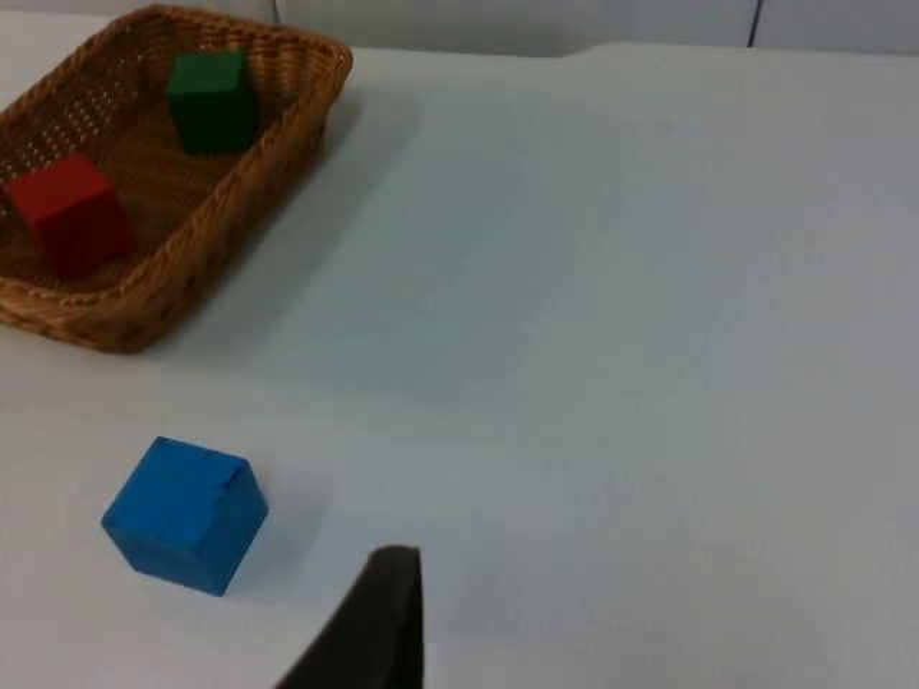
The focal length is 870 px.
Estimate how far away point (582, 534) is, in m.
0.431
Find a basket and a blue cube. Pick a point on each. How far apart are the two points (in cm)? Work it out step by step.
Basket: pixel (216, 231), depth: about 50.9 cm
Blue cube: pixel (185, 511), depth: about 39.3 cm
Gap across the image: about 14.5 cm
Depth gap = 50.9 - 39.3 = 11.6 cm
Straight-line distance = sqrt(gap across the image^2 + depth gap^2) = sqrt(14.5^2 + 11.6^2) = 18.6 cm
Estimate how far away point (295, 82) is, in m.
0.638
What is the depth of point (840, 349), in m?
0.498
